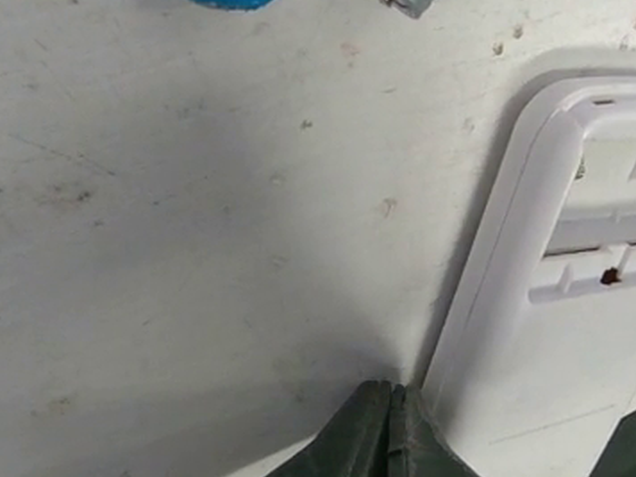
- how far is the point at column 197, row 109 from the point at column 633, row 243 in real life
Tell me briefly.
- Approximately 8 cm.
- What is the distance between the camera and the point at column 633, row 243? Tell me briefly.
- The point at column 633, row 243 sits about 14 cm away.
- Which object lies further away from the lens, the point at column 619, row 447 or the point at column 106, row 184? Tell me briefly.
- The point at column 619, row 447, I'd say.
- The point at column 518, row 263 from the point at column 619, row 447, distance? Tell me briefly.
- roughly 12 cm
- Q: distance between the point at column 358, row 150 and the point at column 181, row 127? Tell me briefly.
- Close to 3 cm.
- In terms of depth, which comes first from the camera: the point at column 181, row 127 or the point at column 518, row 263? Tell me briefly.
- The point at column 181, row 127 is closer to the camera.
- Give me the range from the camera to the point at column 197, row 109. Tell me briefly.
- Its depth is about 10 cm.
- From where this photo was taken, how far away is the point at column 358, row 150? Tell me briefly.
- Roughly 11 cm from the viewpoint.
